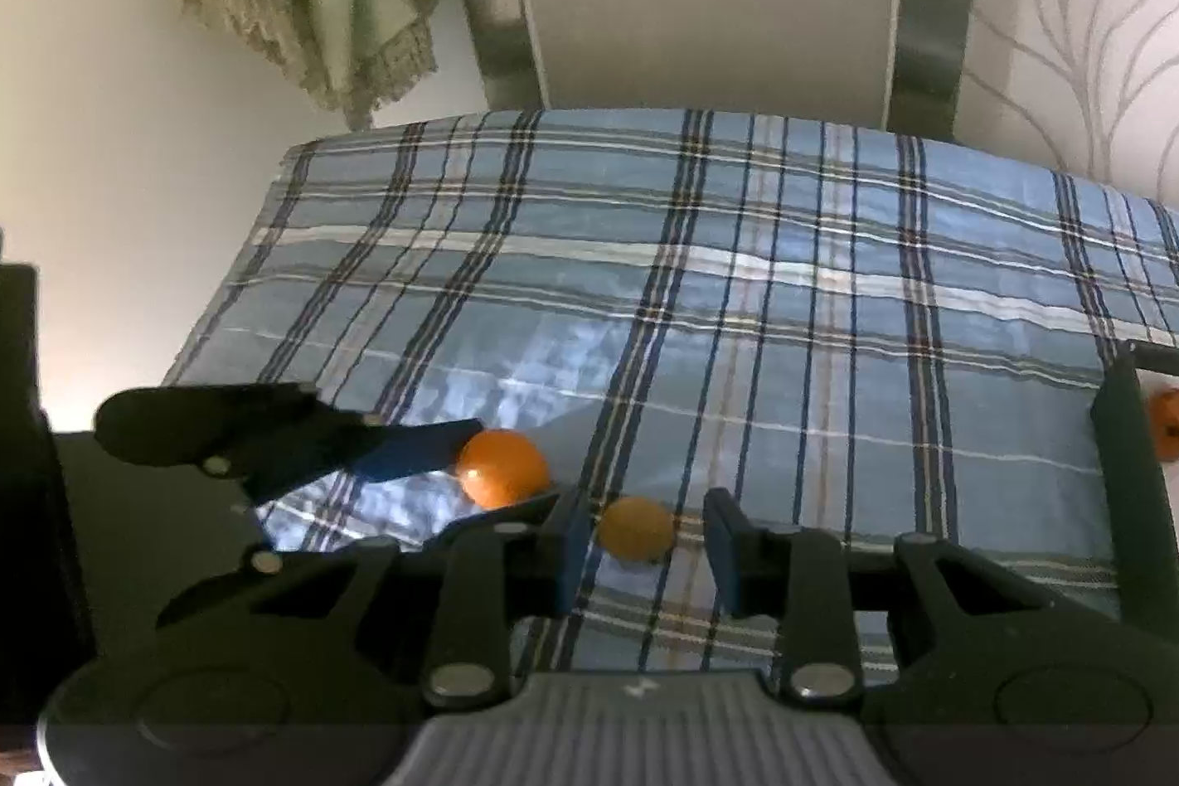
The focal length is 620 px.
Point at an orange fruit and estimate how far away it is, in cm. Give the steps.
Pixel: (502, 469)
Endpoints: (461, 485), (537, 449)
Size in pixels = sqrt((537 - 461)^2 + (485 - 449)^2) = 84 px
True size ≈ 3.1 cm
Distance from the camera = focal length * true size / size in pixels = 620 * 3.1 / 84 = 22.9 cm
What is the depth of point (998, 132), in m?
0.450
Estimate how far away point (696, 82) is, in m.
0.459
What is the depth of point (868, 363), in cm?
25.8
